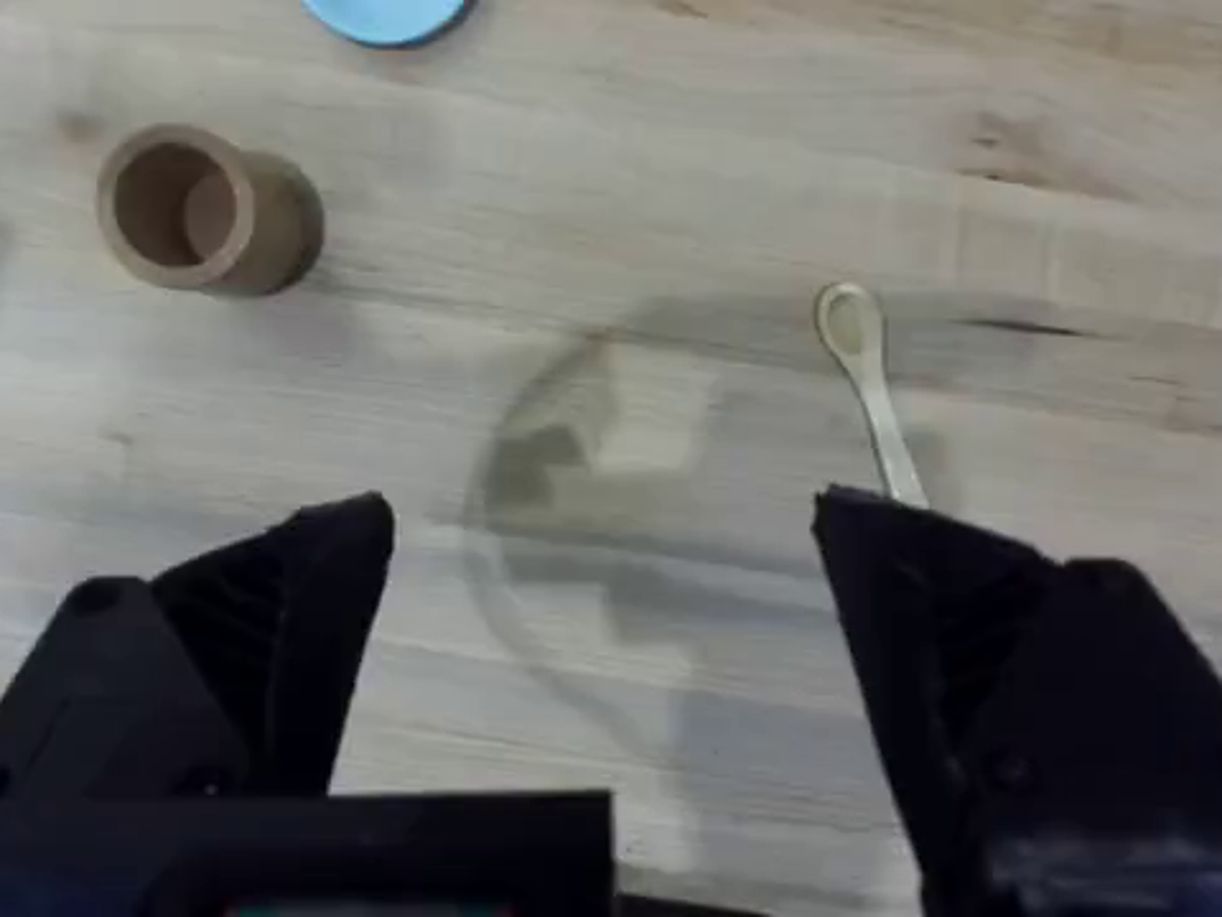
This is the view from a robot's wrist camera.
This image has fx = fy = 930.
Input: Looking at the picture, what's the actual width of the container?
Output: 0.055 m
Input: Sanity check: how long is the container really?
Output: 0.086 m
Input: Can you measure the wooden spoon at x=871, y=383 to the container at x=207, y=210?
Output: 0.291 m
